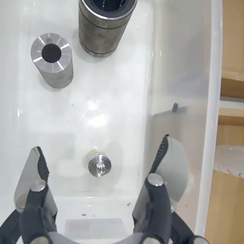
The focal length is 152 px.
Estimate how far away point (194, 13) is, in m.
0.128
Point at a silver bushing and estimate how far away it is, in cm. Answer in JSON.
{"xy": [52, 59], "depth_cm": 14.8}
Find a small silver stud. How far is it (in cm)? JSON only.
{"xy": [99, 166], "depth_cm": 15.6}
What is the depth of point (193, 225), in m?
0.128
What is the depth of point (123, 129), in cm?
20.7
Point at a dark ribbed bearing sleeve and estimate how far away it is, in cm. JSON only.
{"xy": [103, 18], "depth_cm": 12.5}
